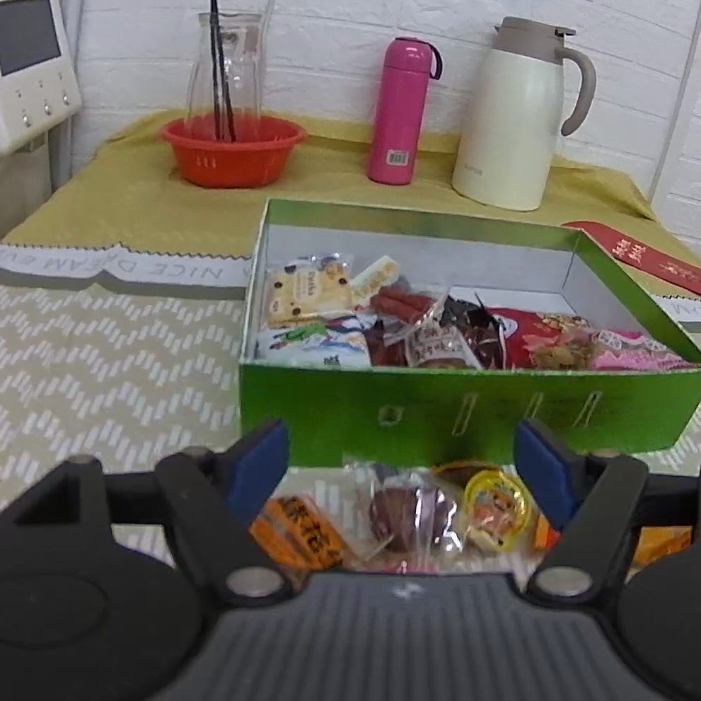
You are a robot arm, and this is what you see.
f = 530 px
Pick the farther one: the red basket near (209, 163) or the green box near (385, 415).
red basket
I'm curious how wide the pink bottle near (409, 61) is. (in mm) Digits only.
62
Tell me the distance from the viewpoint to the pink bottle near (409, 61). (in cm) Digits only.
62.9
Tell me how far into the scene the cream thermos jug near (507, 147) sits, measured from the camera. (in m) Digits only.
0.665
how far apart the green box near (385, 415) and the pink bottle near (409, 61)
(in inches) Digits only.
20.6
